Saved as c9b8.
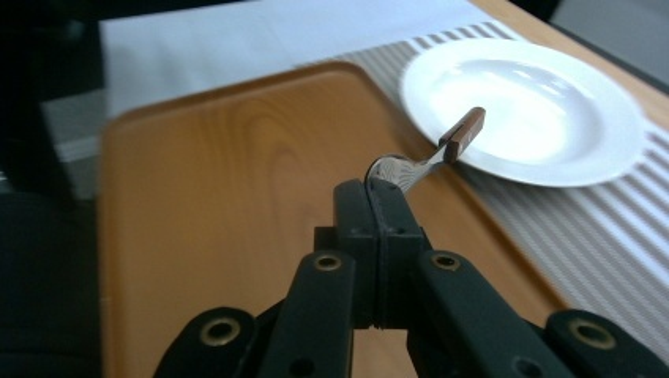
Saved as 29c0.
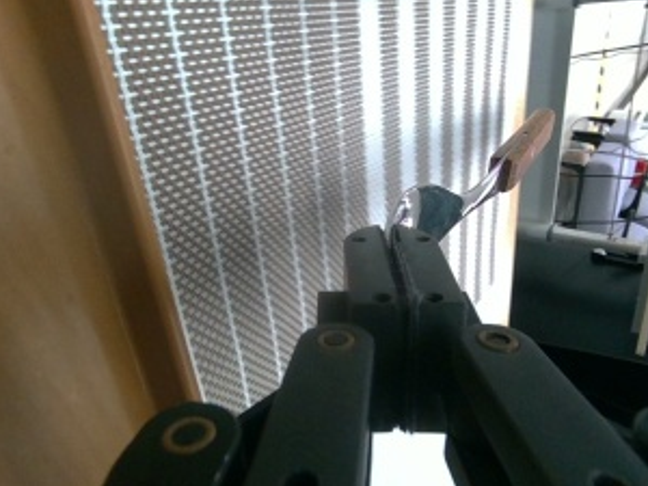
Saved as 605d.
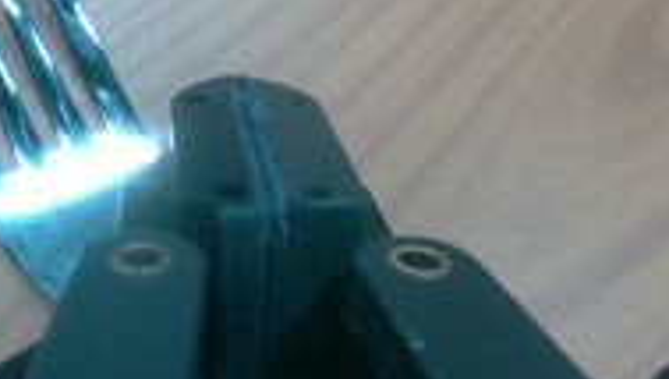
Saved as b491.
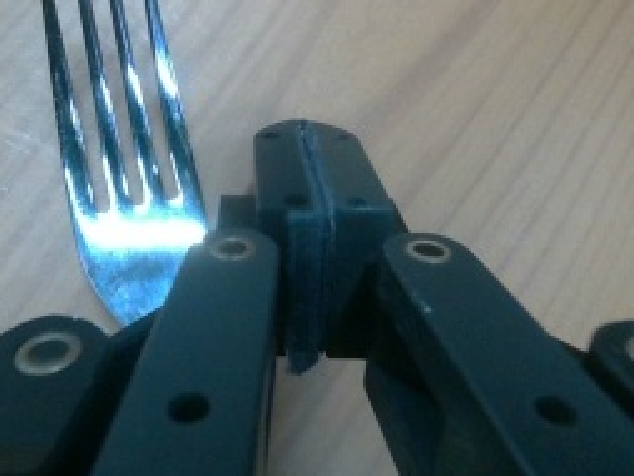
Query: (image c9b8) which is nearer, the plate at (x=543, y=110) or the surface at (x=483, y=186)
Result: The nearer one is the surface at (x=483, y=186).
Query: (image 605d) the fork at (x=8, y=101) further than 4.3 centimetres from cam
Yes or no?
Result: Yes.
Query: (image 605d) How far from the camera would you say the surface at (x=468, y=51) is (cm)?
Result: 12.4 centimetres.
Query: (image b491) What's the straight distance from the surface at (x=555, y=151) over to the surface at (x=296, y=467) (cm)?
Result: My estimate is 9.0 centimetres.
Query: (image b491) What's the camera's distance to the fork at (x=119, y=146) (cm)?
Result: 9.8 centimetres.
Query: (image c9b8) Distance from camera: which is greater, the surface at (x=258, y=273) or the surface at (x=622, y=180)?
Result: The surface at (x=622, y=180) is further away.
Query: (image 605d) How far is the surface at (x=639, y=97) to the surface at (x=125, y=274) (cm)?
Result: Around 9.6 centimetres, point to point.
